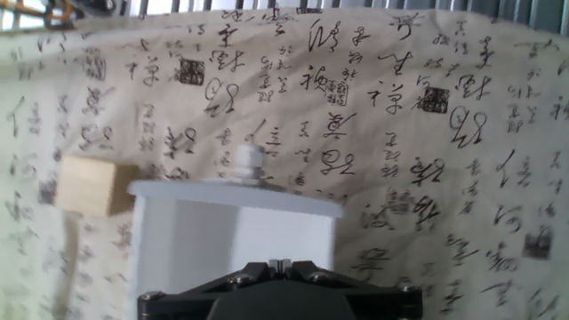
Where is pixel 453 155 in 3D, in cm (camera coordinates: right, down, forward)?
(20.2, -0.1, 48.9)

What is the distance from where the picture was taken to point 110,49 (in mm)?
458

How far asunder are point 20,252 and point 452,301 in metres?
0.531

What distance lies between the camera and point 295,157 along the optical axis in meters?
0.492

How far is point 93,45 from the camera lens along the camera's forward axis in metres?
0.451

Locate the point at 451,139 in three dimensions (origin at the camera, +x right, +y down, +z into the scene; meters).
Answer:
(0.200, -0.021, 0.490)

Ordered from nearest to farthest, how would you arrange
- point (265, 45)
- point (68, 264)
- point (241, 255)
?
point (241, 255) → point (265, 45) → point (68, 264)

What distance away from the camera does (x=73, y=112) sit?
499mm

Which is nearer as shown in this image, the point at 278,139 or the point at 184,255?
the point at 184,255

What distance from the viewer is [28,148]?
0.500 meters

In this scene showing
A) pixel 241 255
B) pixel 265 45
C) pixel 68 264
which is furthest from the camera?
pixel 68 264

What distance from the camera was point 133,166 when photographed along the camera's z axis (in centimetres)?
48.7

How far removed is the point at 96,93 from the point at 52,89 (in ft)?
0.183

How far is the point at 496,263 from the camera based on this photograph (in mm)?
486

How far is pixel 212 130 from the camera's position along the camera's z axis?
0.494 m

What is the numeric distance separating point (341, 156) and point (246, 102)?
13.5 cm

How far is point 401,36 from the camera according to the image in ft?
1.505

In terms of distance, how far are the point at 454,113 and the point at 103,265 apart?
0.468 metres

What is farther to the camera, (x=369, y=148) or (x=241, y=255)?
(x=369, y=148)

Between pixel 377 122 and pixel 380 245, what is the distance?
0.493 ft

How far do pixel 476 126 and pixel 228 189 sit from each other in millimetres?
334

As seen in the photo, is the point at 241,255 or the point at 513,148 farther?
the point at 513,148

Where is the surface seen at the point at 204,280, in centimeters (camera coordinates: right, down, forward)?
(-7.9, 11.9, 38.7)
